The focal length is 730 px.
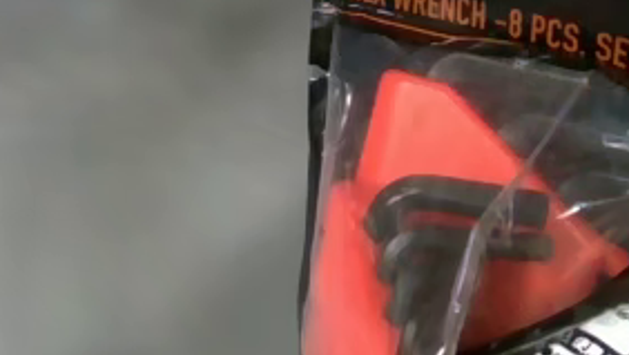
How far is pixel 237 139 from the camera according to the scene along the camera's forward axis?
0.12 m

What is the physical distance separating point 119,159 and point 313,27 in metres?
0.04

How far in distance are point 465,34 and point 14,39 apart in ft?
0.24

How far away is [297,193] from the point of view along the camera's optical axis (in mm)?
117

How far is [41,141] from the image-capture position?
0.12 m

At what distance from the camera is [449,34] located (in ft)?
0.36

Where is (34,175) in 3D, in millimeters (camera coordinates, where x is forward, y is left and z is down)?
(124, 46, 0)

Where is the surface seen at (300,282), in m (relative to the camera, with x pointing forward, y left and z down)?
(0.117, 0.002, 0.017)

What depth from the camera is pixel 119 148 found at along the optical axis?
0.12 meters

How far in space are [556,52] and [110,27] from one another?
0.07m

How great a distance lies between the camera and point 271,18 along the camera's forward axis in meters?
0.12

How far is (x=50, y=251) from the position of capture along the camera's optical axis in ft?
0.41

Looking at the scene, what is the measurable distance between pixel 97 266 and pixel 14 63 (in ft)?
0.12

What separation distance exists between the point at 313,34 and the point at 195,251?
40 millimetres

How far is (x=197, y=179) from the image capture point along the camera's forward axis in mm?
119

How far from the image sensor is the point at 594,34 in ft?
0.34

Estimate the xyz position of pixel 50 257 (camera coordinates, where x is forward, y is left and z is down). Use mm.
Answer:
(124, 44, 13)
